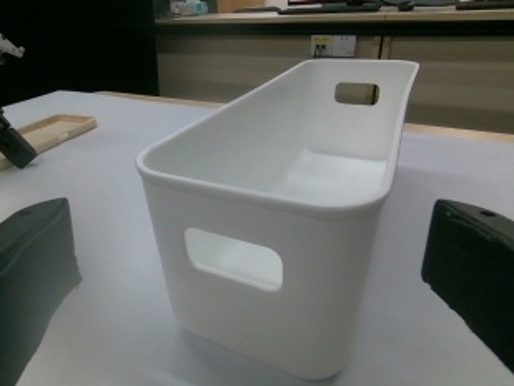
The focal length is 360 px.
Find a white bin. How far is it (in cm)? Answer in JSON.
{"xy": [261, 178], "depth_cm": 28.5}
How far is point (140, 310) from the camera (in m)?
0.212
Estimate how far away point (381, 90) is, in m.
0.338
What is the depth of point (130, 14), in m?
1.439
